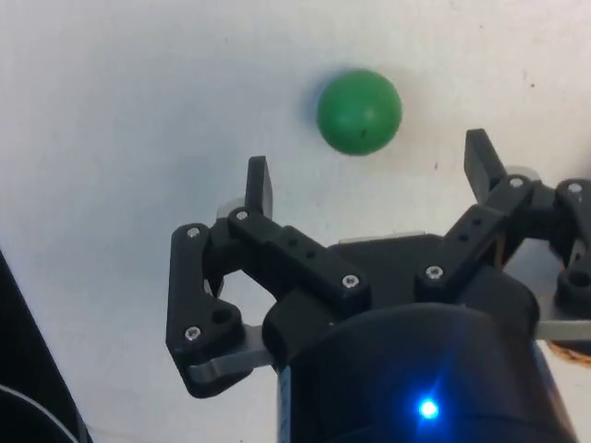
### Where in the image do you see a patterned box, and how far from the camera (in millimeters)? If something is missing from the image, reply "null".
null

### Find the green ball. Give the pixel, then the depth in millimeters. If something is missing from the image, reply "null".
[359, 111], 277 millimeters

